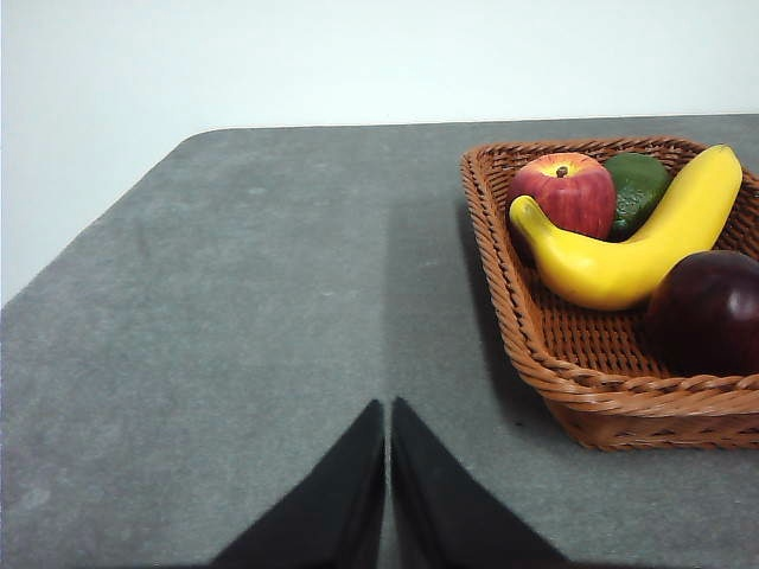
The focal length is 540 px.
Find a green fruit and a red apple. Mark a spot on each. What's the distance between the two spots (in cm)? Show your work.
Green fruit: pixel (642, 178), depth ≈ 36.9 cm
Red apple: pixel (571, 184), depth ≈ 33.5 cm
Gap in the image plane ≈ 6.1 cm
Depth gap = 36.9 − 33.5 = 3.4 cm
Distance = √(gap in the image plane² + depth gap²) = √(6.1² + 3.4²) = 7.0 cm
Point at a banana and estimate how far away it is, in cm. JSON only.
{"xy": [599, 275], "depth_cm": 29.7}
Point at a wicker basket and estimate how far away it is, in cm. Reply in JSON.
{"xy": [612, 396], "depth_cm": 20.6}
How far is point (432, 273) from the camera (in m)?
0.393
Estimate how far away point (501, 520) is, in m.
0.075
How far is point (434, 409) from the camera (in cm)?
28.1
